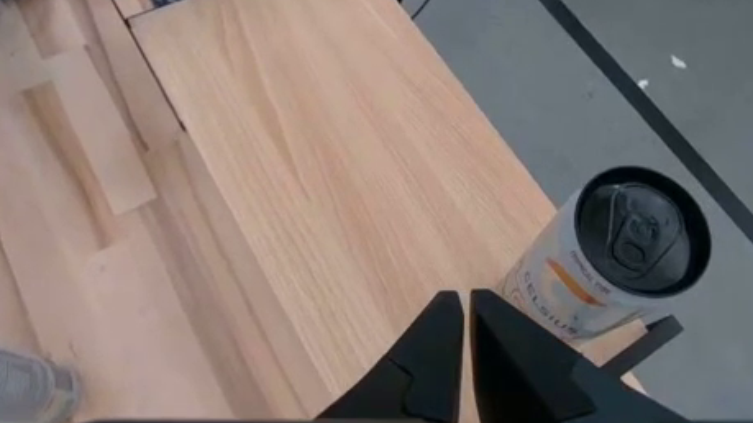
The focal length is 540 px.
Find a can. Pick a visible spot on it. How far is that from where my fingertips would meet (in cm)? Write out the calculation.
Where the fingertips would meet: pixel (472, 310), depth ≈ 10.9 cm
Can: pixel (617, 254), depth ≈ 20.0 cm
Forward = object depth - fingertip depth = 20.0 - 10.9 = 9.1 cm
Right of the fingertips ≈ 6.4 cm
Down from the fingertips ≈ -0.5 cm
Straight-line distance = sqrt(forward^2 + right^2 + down^2) = sqrt(9.1^2 + 6.4^2 + (-0.5)^2) = 11.1 cm
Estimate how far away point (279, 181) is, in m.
0.368
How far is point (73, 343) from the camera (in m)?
0.448
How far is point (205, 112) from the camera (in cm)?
38.3
